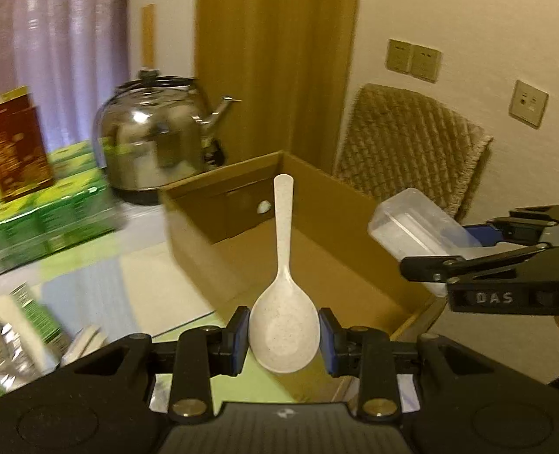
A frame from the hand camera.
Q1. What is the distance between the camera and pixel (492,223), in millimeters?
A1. 222 mm

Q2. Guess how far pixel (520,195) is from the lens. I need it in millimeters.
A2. 622 mm

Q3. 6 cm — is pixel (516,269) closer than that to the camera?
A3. No

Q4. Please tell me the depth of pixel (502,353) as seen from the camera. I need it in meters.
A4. 0.735 m

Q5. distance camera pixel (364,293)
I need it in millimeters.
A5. 457 mm

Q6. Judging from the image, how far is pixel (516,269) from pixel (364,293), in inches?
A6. 13.0 in

